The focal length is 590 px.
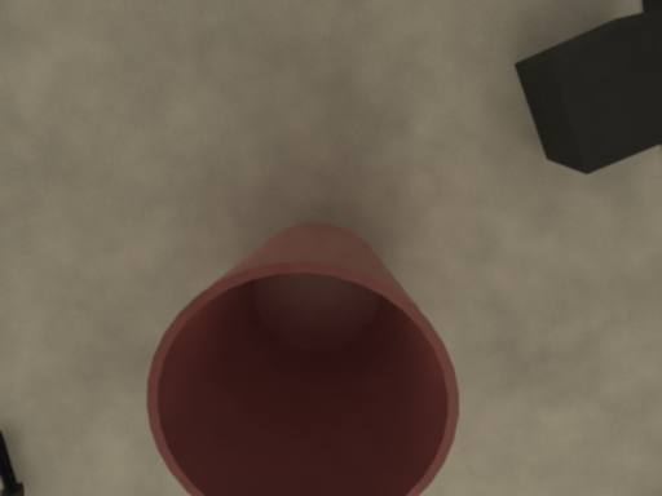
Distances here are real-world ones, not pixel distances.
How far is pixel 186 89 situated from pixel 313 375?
127 mm

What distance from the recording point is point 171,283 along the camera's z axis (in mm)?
258

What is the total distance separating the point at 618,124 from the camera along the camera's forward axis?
0.644 ft

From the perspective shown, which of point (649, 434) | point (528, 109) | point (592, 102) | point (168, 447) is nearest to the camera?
point (168, 447)

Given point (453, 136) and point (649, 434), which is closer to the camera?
point (453, 136)

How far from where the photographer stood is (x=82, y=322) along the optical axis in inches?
10.37

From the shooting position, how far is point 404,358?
20.9 centimetres

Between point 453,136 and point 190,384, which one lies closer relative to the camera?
point 190,384

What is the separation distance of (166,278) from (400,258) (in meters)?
0.102

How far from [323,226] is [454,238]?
0.057 meters

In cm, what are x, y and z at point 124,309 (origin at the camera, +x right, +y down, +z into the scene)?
(-9.2, 2.7, 26.1)

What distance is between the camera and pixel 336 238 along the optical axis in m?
0.207

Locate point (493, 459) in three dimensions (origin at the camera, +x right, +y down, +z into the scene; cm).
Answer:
(7.7, 10.0, 27.9)

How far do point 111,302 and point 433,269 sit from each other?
0.142 metres

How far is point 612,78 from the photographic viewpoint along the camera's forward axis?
0.192m

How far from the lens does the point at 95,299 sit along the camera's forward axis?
0.854ft

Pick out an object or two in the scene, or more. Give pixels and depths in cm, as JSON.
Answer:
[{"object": "cube", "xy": [597, 93], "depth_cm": 19.4}, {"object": "bolt", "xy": [8, 473], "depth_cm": 27.8}, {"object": "cup", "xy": [304, 377], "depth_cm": 24.2}]

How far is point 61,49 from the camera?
232 millimetres
